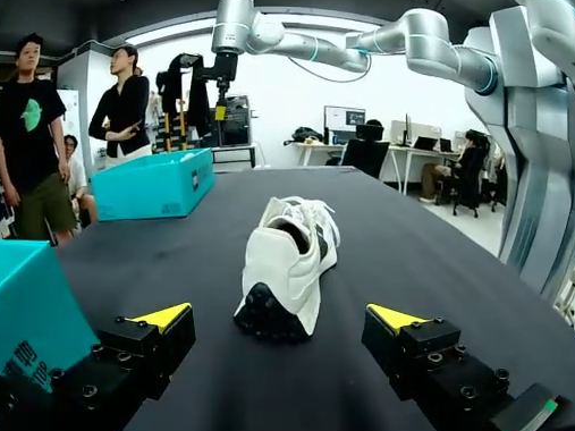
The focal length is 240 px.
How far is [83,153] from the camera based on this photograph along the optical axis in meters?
2.35

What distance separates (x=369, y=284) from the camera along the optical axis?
1.042 ft

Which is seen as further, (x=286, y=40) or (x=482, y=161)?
(x=482, y=161)

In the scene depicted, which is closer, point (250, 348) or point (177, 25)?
point (250, 348)

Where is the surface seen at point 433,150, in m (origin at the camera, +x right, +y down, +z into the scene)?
(2.152, -0.957, 2.957)

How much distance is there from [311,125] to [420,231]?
2.96 m

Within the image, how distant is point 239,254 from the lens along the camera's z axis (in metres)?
0.40

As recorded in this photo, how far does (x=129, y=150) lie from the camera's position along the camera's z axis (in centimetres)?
120.2

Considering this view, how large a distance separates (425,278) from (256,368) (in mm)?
276

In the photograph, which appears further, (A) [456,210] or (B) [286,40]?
(A) [456,210]

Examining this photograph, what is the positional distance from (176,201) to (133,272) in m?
0.25

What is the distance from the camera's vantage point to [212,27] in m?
2.43

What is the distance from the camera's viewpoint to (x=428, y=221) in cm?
52.0

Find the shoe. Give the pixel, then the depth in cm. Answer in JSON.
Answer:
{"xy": [289, 270], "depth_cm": 21.0}

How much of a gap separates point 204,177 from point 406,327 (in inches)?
29.98

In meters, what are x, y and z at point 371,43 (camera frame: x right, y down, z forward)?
(0.283, -0.569, 0.609)

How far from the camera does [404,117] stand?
10.326ft

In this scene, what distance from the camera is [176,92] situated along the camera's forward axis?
2079 millimetres
